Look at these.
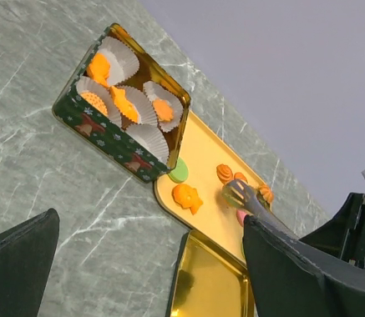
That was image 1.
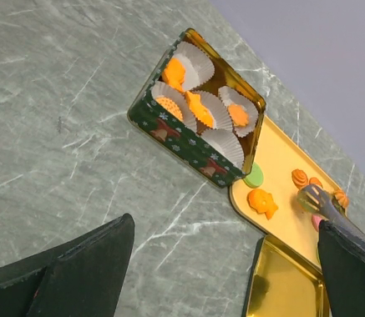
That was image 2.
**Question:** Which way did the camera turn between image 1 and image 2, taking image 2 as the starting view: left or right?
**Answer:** right

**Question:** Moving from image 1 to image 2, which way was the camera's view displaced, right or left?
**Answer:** left

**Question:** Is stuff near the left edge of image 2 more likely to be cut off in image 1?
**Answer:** yes

